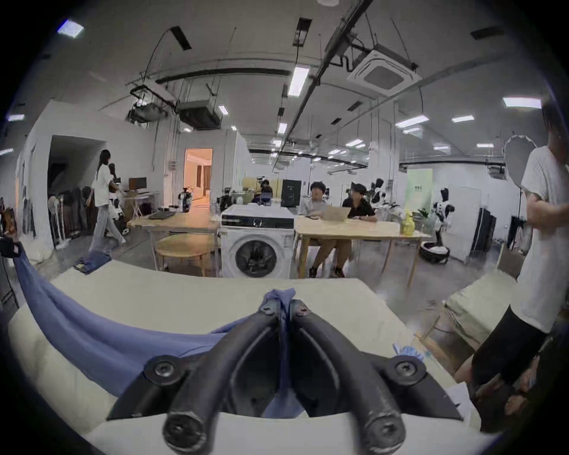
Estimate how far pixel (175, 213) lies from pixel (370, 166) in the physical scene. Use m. 6.70 m
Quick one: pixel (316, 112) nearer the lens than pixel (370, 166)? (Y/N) N
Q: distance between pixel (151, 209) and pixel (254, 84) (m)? 5.90 m
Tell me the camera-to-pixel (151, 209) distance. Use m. 4.44 m
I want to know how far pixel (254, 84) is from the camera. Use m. 4.90 m
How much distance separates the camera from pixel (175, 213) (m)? 1.65 m
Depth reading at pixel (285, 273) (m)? 1.42 m
